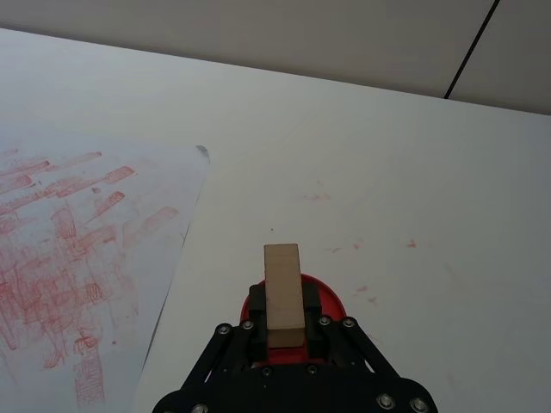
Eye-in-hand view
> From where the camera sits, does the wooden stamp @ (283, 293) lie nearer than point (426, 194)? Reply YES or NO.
YES.
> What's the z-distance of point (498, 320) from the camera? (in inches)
Approx. 8.6 inches.
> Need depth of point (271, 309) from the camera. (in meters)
Approx. 0.152 meters.
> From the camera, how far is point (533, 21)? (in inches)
Approx. 12.6 inches.
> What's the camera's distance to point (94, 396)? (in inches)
Approx. 6.7 inches.
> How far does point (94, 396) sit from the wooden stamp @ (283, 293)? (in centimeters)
Approx. 11.2 centimeters.
